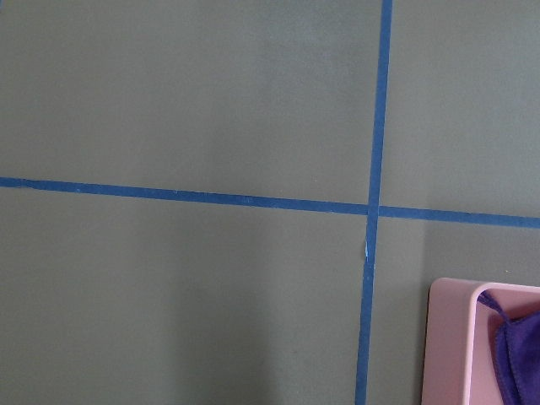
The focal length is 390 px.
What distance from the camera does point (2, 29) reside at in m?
0.40

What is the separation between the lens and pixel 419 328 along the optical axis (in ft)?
1.21

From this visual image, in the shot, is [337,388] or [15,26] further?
[15,26]

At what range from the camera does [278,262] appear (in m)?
0.38

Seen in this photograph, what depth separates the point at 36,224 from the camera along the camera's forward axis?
0.39 metres

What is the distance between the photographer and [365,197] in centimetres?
37.7

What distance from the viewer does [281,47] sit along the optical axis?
1.274 ft

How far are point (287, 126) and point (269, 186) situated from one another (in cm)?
6.2

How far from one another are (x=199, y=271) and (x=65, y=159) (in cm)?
17.6

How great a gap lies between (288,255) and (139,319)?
15.7cm

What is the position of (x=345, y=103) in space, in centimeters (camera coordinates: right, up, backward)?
(7.3, 9.6, -38.3)

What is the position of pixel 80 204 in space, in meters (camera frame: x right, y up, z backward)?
(-0.189, -0.003, -0.388)

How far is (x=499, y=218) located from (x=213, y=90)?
0.30 metres

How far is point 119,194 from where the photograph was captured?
1.269ft

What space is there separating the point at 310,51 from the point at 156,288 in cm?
27.8

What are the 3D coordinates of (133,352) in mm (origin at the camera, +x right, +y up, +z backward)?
(-133, -146, -377)

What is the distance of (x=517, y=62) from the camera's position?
14.87 inches

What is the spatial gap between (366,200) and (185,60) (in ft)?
0.75

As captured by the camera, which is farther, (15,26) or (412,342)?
(15,26)

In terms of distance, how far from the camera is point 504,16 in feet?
1.25

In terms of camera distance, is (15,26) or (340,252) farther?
(15,26)
